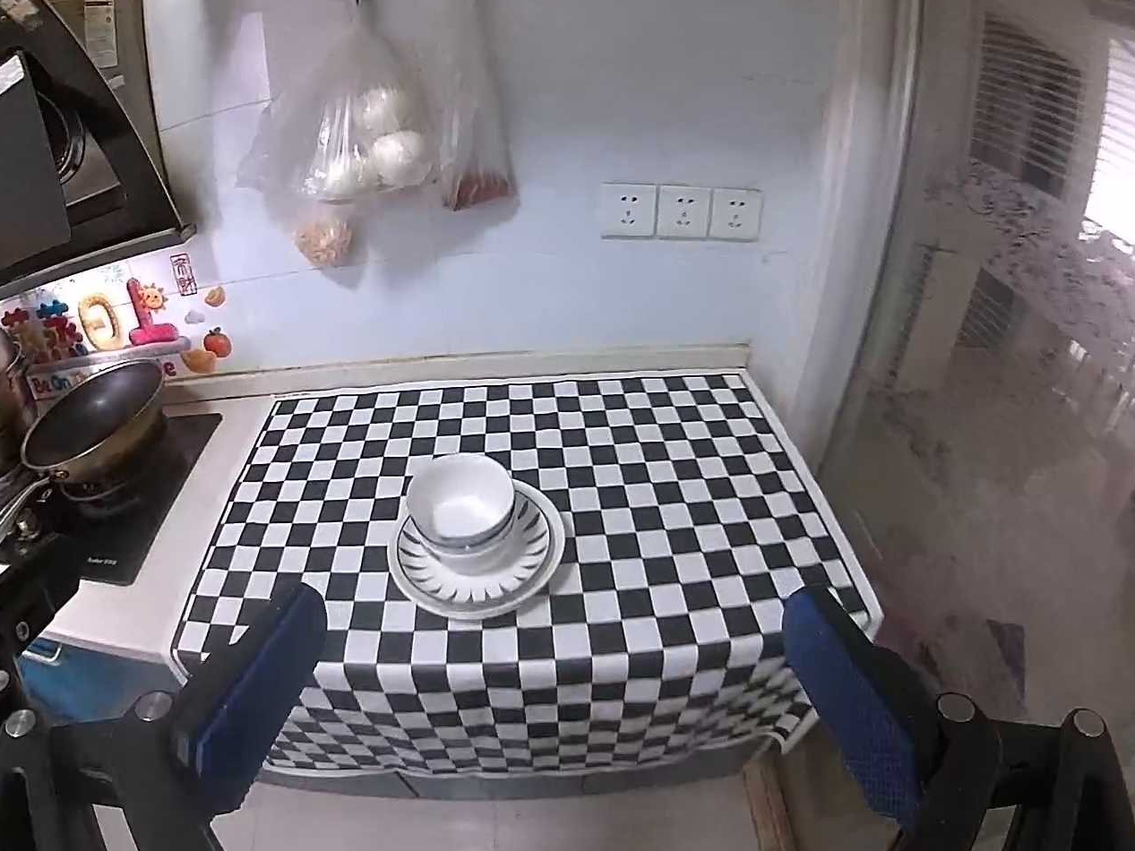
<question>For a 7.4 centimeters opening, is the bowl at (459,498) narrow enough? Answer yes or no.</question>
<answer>No.</answer>
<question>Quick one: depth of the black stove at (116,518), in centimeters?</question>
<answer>About 67.9 centimeters.</answer>
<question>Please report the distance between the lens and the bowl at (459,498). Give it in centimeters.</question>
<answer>About 59.1 centimeters.</answer>
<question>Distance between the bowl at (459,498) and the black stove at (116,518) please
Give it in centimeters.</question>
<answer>About 61.3 centimeters.</answer>
